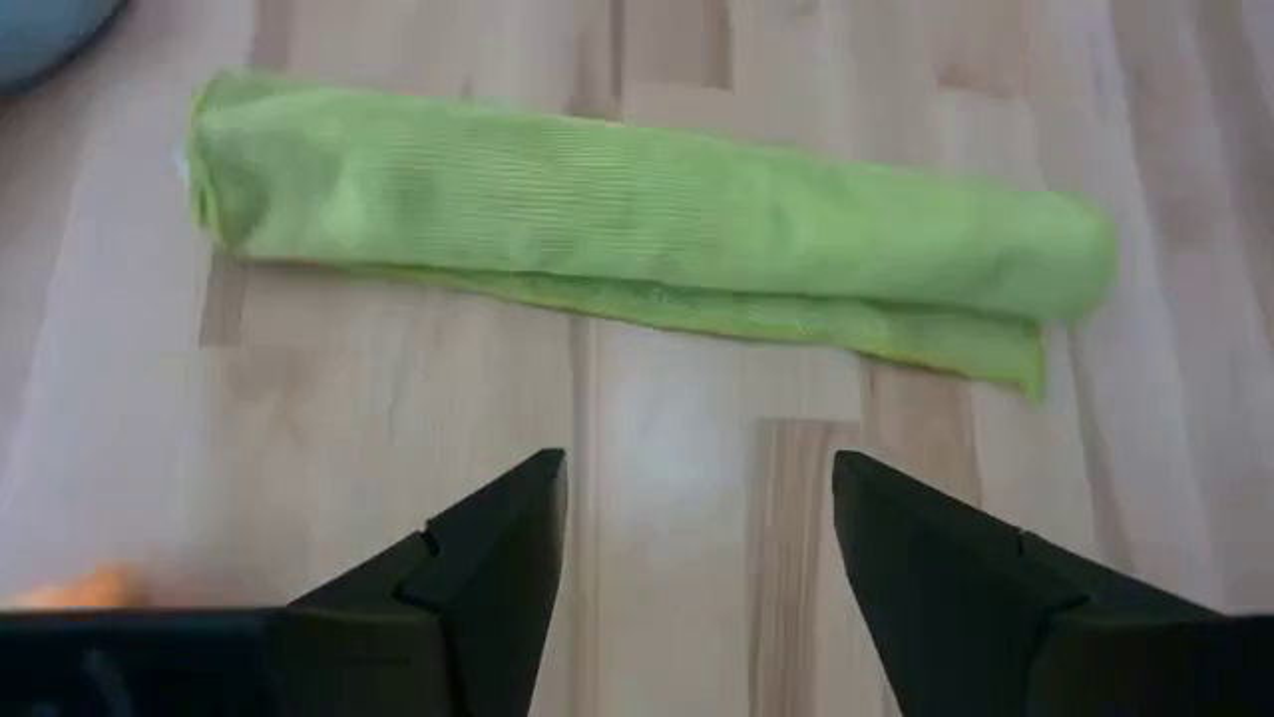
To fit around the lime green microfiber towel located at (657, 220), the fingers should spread 2.4 in.
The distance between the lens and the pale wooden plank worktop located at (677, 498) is 8.2 in.
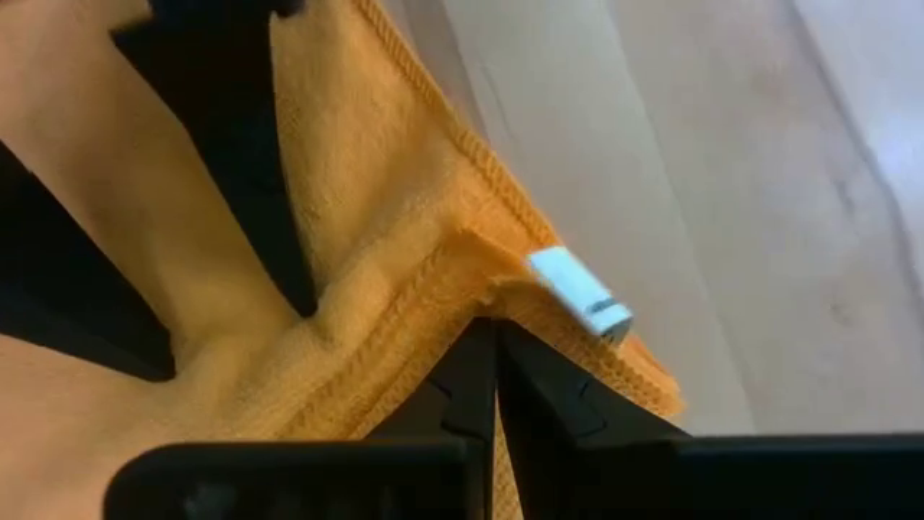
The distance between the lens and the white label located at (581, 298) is 4.4 in.
